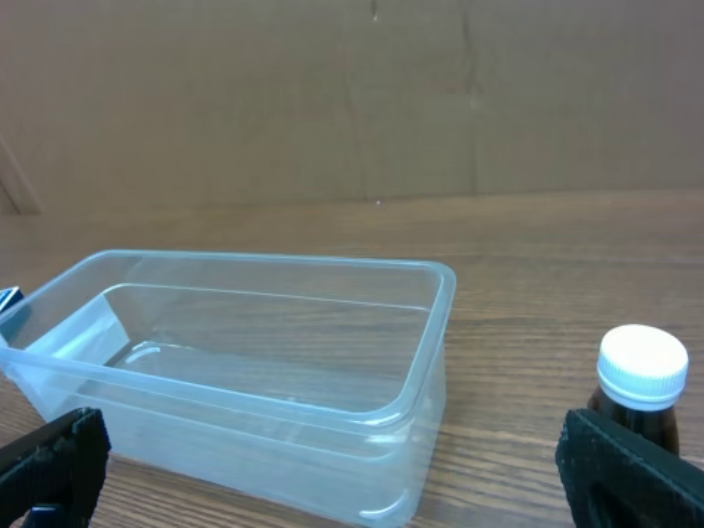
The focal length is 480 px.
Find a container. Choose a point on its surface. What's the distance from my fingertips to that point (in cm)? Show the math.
Where the fingertips would meet: pixel (324, 436), depth ≈ 9.5 cm
Container: pixel (253, 361), depth ≈ 40.6 cm
Forward = object depth − fingertip depth = 40.6 − 9.5 = 31.1 cm
Right of the fingertips ≈ -6.2 cm
Down from the fingertips ≈ 5.0 cm
Total distance = √(forward² + right² + down²) = √(31.1² + (-6.2)² + 5.0²) = 32.1 cm
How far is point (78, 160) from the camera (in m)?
0.813
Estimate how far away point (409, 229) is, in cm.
56.7
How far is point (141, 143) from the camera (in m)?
0.745
